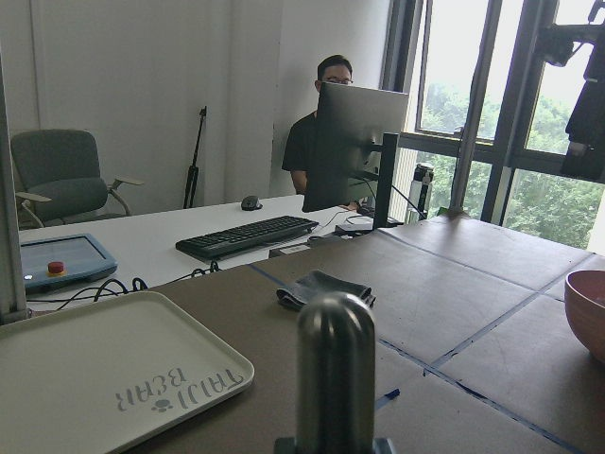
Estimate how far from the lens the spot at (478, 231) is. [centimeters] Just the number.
124.1
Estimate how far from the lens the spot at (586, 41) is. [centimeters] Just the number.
50.0
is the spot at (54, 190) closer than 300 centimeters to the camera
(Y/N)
Y
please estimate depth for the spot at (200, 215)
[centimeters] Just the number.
145.9
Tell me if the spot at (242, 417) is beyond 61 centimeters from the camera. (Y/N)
N
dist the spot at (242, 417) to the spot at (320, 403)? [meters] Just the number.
0.375
